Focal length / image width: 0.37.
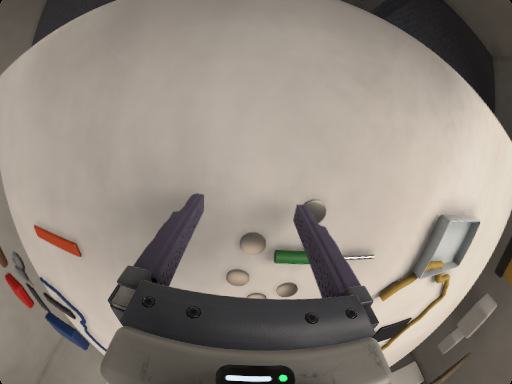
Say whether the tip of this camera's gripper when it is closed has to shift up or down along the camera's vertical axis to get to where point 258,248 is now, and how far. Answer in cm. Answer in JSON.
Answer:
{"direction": "down", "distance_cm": 5.0}

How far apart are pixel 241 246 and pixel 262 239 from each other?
25 mm

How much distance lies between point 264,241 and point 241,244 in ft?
0.085

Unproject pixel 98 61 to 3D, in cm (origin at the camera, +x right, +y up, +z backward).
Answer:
(-18.1, 15.0, -13.0)

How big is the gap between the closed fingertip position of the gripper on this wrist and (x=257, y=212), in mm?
33

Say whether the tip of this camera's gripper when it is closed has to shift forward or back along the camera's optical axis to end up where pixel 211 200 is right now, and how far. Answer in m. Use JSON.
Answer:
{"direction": "forward", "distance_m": 0.025}

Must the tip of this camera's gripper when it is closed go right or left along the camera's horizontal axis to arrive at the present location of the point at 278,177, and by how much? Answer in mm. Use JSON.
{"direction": "right", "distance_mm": 27}

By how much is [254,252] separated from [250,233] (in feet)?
0.086

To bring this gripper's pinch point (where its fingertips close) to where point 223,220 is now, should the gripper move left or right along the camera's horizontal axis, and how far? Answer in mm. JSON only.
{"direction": "left", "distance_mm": 29}

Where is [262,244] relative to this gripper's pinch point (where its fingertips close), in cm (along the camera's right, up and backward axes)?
(1.3, -4.5, -4.2)

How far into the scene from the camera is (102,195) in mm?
188

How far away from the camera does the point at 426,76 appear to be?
0.141 metres

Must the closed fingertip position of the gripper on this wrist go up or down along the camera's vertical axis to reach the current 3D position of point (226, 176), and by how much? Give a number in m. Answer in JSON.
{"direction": "up", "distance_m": 0.029}

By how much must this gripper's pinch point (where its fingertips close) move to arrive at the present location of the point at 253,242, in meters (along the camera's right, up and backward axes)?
(0.003, -0.042, -0.040)

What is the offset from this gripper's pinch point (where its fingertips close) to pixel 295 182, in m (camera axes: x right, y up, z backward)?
(0.045, 0.024, -0.020)

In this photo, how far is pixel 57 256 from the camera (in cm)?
23.3

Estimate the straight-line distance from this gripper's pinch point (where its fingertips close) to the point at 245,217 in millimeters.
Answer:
36

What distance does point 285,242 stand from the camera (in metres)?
0.213

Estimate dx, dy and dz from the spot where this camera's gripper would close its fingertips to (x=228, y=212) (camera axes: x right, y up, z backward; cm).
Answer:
(-2.3, -0.7, -3.0)

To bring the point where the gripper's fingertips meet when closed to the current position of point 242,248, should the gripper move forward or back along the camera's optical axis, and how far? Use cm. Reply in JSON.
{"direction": "forward", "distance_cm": 4.3}
